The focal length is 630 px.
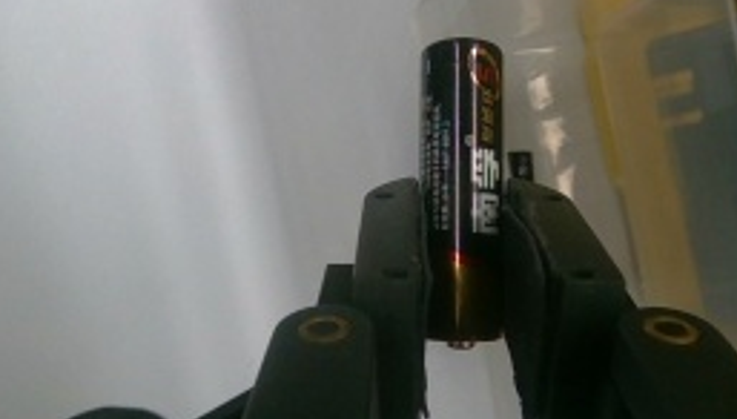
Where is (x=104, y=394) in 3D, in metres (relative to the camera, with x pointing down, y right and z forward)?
(0.067, -0.095, 0.232)

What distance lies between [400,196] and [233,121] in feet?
0.484

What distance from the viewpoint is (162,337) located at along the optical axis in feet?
0.769

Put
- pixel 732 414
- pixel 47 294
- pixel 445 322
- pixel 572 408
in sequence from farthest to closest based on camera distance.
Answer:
pixel 47 294, pixel 445 322, pixel 572 408, pixel 732 414

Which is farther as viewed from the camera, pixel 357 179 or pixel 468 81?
pixel 357 179

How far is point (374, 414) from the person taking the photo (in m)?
0.063

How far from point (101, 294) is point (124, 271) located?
0.037 feet

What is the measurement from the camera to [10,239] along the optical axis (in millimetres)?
229

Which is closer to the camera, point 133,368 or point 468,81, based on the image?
point 468,81

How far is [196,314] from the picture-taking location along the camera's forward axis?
23.6 cm

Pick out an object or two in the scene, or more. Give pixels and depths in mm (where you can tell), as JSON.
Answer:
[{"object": "black battery", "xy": [460, 179], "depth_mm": 103}, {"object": "clear drawer", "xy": [669, 133]}]

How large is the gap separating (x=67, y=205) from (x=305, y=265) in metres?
0.088

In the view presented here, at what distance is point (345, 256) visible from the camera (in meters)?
0.241

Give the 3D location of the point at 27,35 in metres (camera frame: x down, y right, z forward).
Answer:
(-0.062, -0.121, 0.231)

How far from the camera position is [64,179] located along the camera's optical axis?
0.232 m

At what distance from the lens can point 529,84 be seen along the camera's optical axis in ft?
0.811

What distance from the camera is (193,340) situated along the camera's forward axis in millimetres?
235

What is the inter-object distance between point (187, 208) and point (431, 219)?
152 mm
